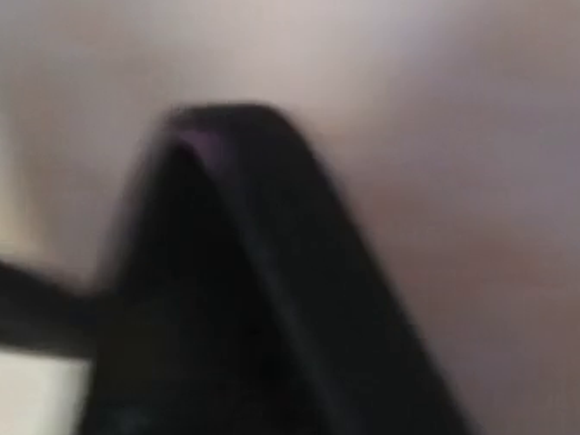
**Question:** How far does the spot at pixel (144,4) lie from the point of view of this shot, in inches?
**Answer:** Around 6.5 inches.

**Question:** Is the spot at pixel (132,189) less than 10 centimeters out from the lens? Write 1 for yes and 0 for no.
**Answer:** 0

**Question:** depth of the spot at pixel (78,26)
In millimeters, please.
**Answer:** About 183 millimeters from the camera.

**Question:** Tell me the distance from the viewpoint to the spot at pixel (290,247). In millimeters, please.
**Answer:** I'd estimate 78 millimeters.

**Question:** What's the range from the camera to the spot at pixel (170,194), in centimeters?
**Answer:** I'd say 10.0 centimeters.

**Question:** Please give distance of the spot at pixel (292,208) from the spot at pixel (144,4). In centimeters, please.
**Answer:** I'd say 9.6 centimeters.

